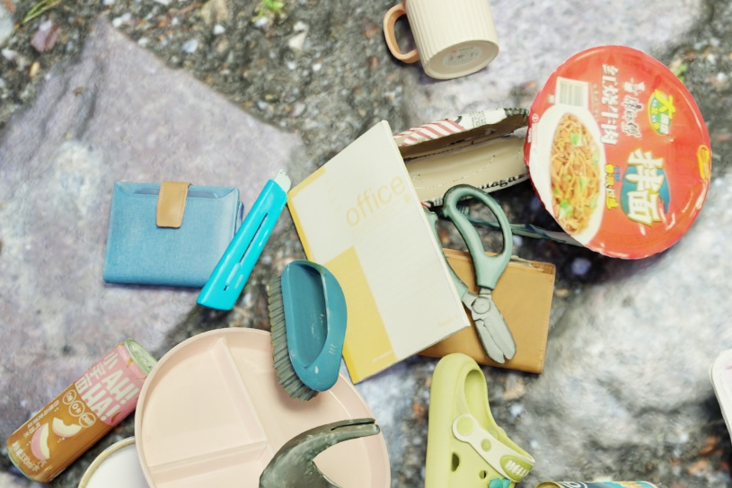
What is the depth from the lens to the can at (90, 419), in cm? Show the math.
Edges: (17, 469), (152, 355)
Physical size across the view ≈ 16.6 cm
Size in pixels = √((152 - 17)² + (469 - 355)²) = 177 px
Focal length ≈ 820 px
Distance from the camera = focal length × physical size / size in pixels = 820 × 16.6 / 177 = 76.9 cm
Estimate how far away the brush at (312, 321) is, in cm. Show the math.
Edges: (305, 259), (305, 400)
Physical size across the view ≈ 12.8 cm
Size in pixels = 400 - 259 = 141 px
Distance from the camera = focal length × physical size / size in pixels = 820 × 12.8 / 141 = 74.4 cm
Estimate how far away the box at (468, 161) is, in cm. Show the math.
Edges: (398, 149), (527, 115)
Physical size across the view ≈ 12.9 cm
Size in pixels = √((527 - 398)² + (149 - 115)²) = 133 px
Distance from the camera = focal length × physical size / size in pixels = 820 × 12.9 / 133 = 79.5 cm
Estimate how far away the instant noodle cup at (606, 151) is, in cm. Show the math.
Edges: (617, 45), (617, 258)
Physical size across the view ≈ 19.6 cm
Size in pixels = 258 - 45 = 213 px
Distance from the camera = focal length × physical size / size in pixels = 820 × 19.6 / 213 = 75.5 cm
